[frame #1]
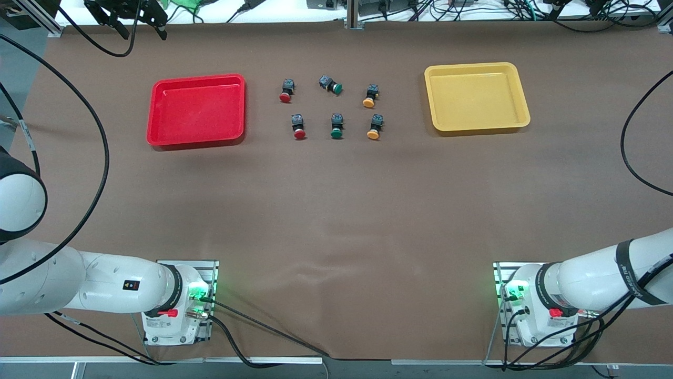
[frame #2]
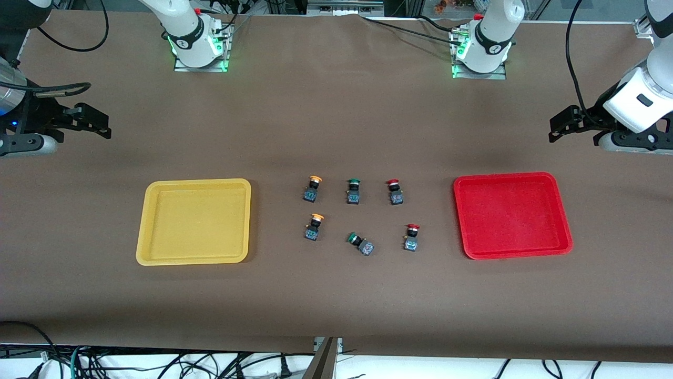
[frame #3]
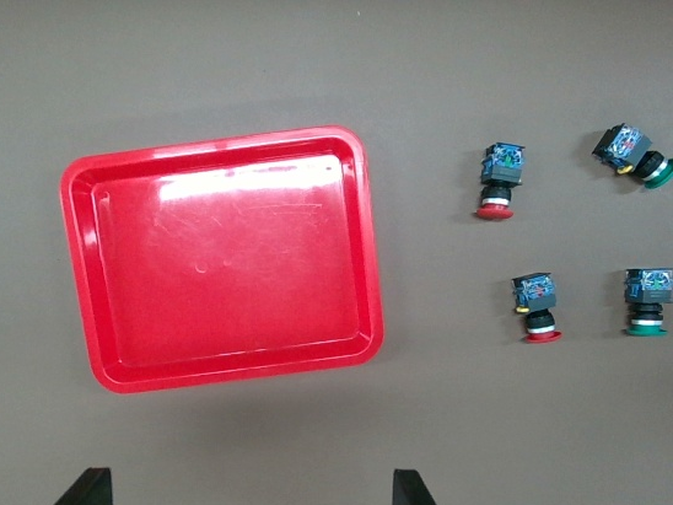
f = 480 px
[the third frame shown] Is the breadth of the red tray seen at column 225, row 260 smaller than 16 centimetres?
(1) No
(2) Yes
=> 1
